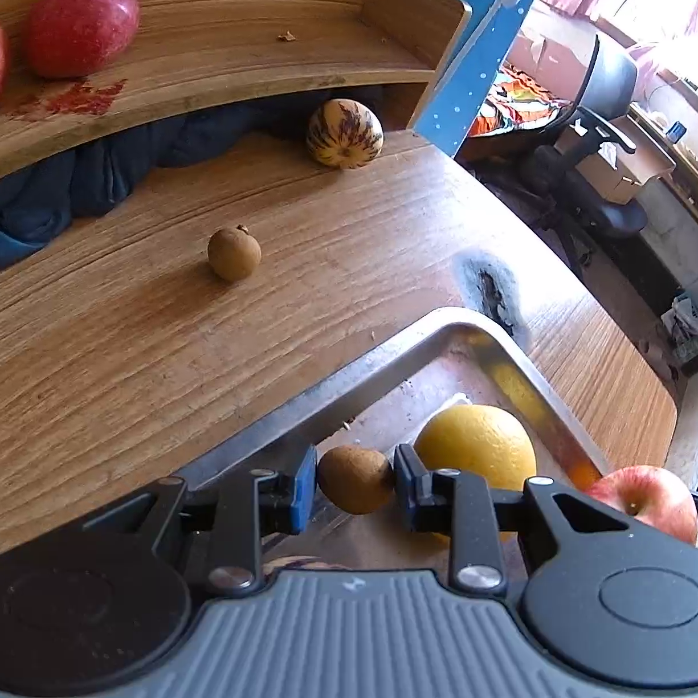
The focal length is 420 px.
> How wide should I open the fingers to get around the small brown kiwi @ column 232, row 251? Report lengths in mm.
About 26 mm
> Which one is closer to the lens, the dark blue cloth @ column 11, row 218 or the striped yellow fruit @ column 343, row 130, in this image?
The dark blue cloth
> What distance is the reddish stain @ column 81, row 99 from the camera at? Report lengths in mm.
About 156 mm
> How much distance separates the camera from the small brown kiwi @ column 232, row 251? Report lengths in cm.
About 19.8 cm
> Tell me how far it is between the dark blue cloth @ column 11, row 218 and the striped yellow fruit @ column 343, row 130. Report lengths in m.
About 0.211 m
